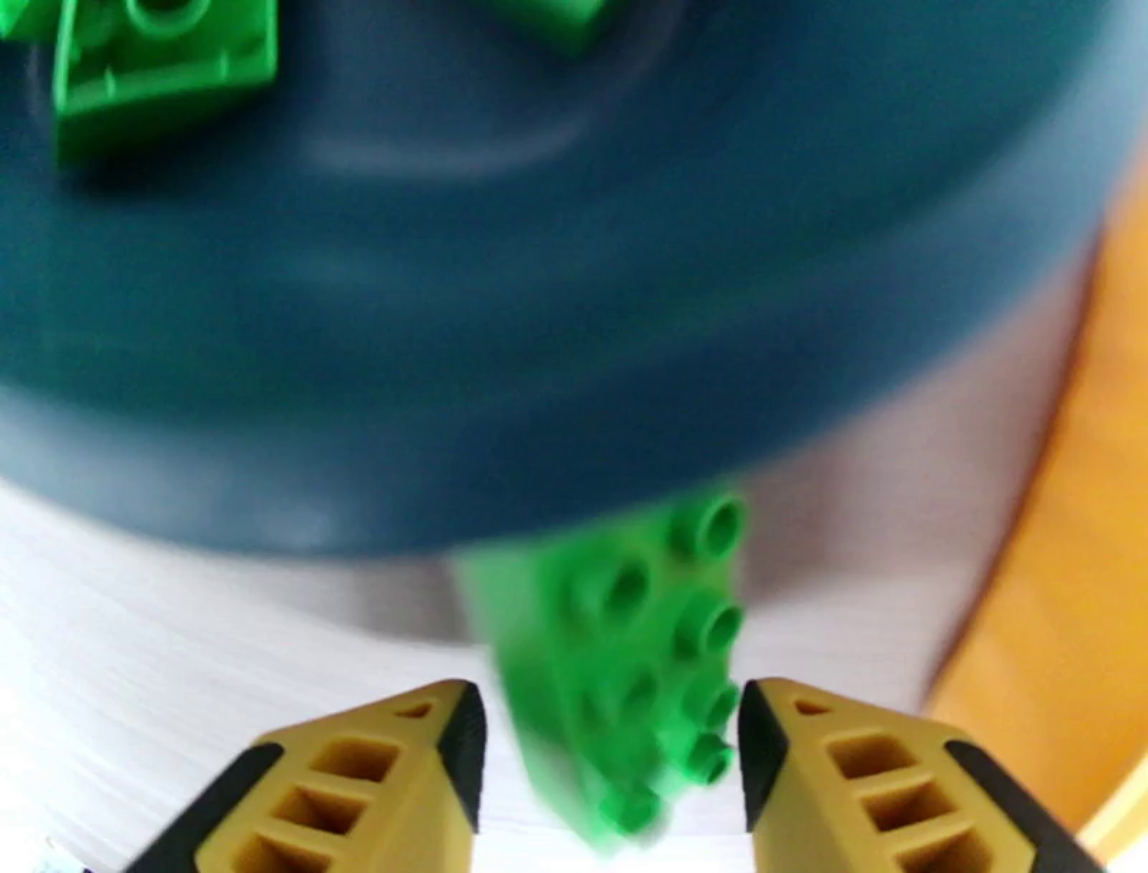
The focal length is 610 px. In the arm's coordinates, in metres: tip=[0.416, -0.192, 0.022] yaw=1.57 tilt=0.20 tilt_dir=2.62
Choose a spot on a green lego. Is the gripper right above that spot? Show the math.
Green lego: pixel (630, 675)
Where the gripper would land: (608, 720)
Error right in the image ~ 0.001 m
Error up in the image ~ 0.021 m
Image right, in the arm's axes = (cos(yaw), sin(yaw)) = (cos(1.57), sin(1.57)) = (0.001, 1.000)
Image up, in the arm's axes = (-sin(yaw), cos(yaw)) = (-1.000, 0.001)
Move = error right * image right + error up * image up = 0.001 * (0.001, 1.000) + 0.021 * (-1.000, 0.001) = (-0.021, 0.001) m
Target = tip + move = (0.416, -0.192) + (-0.021, 0.001) = (0.395, -0.191) m
Distance to move = sqrt((-0.021)**2 + 0.001**2) = 0.021 m
Lined up (within 0.02 m)? 0.021 >= 0.02, so no
